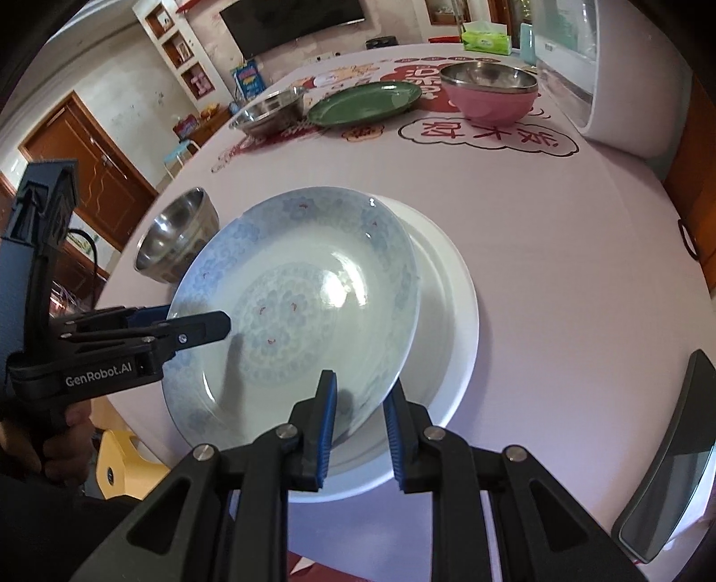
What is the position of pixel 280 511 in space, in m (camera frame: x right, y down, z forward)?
(-0.018, 0.046, 0.048)

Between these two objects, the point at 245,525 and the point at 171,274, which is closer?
the point at 245,525

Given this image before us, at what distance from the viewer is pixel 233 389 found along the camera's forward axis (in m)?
0.157

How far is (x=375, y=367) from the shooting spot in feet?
0.405

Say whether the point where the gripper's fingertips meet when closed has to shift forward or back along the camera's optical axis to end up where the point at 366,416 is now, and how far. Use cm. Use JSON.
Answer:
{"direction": "back", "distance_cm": 2.8}

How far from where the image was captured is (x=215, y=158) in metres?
0.424

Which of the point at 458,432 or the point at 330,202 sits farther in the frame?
the point at 330,202

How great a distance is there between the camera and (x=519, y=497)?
49mm

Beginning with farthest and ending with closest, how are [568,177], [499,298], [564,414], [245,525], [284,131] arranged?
[284,131]
[568,177]
[499,298]
[564,414]
[245,525]

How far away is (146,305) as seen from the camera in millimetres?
272

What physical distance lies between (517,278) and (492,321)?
0.038m

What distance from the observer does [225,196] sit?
32.2 centimetres

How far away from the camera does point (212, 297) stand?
189 mm

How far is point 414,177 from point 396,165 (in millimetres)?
29

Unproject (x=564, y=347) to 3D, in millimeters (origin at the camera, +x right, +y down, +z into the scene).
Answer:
(126, 24, 133)

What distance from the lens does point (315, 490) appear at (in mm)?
65

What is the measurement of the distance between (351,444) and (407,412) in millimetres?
62

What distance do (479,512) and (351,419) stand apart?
0.072 meters

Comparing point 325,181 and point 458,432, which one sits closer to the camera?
point 458,432

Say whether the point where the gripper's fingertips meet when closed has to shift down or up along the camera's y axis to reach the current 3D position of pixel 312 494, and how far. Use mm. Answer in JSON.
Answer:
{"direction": "down", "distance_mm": 61}

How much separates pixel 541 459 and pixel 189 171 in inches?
27.03

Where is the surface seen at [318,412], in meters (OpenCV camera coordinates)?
(-0.014, 0.036, 0.091)

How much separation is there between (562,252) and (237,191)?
37.1 centimetres

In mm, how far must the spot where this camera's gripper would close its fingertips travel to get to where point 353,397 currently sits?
9

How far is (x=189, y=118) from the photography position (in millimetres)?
1725

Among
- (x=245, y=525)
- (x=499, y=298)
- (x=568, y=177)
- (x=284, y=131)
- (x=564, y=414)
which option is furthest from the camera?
(x=284, y=131)

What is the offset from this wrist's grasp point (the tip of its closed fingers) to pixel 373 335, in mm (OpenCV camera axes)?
(6, -23, 8)
